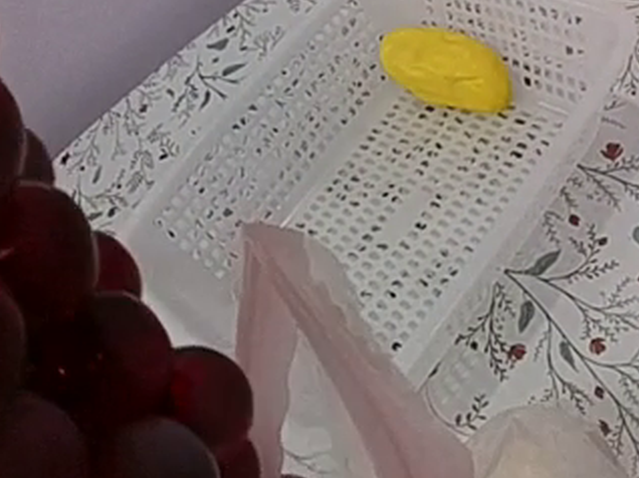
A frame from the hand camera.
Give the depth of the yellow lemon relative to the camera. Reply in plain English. It's about 51.9 cm away.
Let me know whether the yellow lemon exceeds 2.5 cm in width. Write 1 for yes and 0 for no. 1
